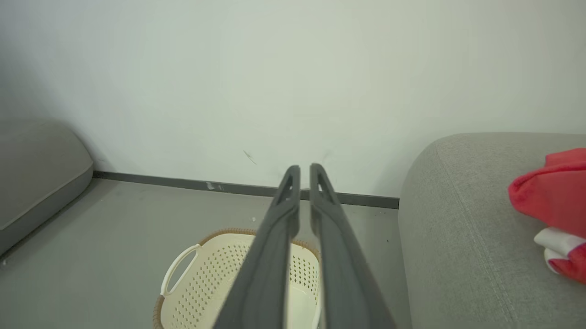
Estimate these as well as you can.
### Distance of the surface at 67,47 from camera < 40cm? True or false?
False

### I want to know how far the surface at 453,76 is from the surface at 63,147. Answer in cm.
From the surface at 453,76 to the surface at 63,147 it is 129.7cm.

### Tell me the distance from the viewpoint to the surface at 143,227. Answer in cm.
Measured from the camera, the surface at 143,227 is 76.5cm away.

